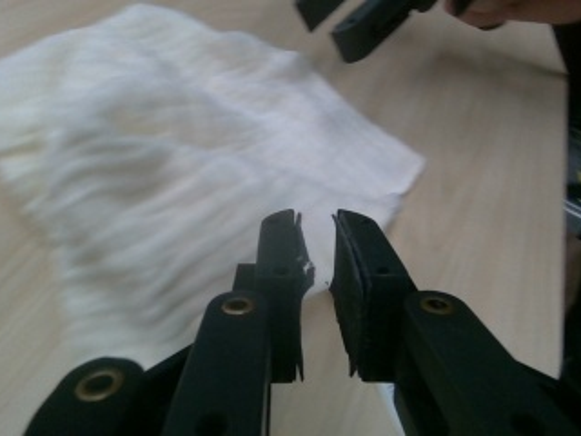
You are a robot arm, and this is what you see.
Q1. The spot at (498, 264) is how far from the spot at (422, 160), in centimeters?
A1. approx 7.2 centimeters

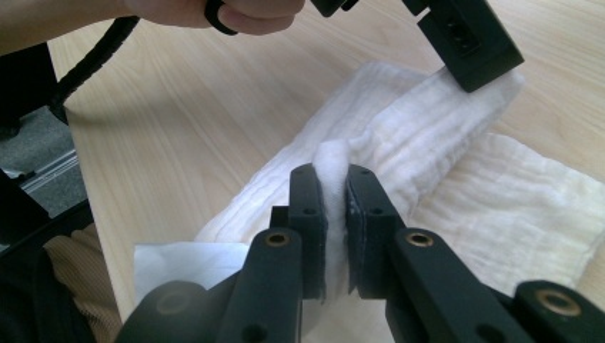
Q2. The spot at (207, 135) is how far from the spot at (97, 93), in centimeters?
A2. approx 13.1 centimeters

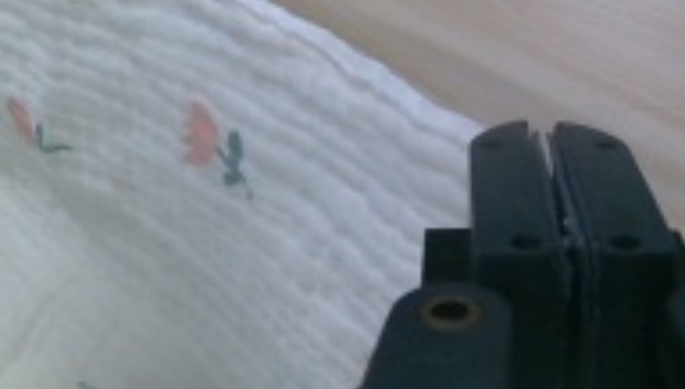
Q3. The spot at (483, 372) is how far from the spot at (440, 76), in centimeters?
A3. approx 21.6 centimeters

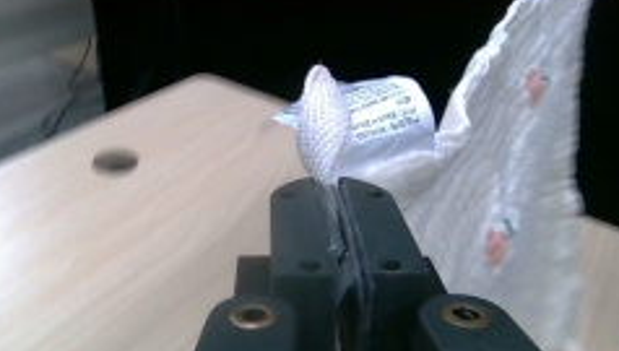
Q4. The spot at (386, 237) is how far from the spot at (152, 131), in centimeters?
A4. approx 61.6 centimeters

